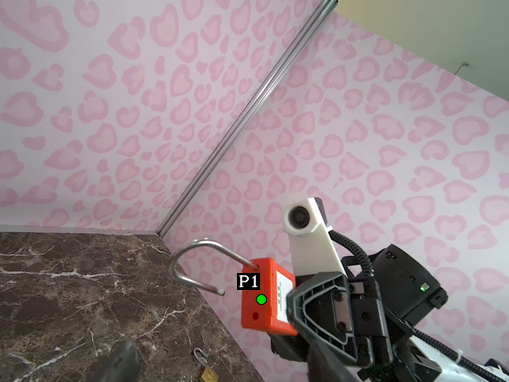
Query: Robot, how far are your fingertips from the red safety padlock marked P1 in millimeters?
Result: 54 millimeters
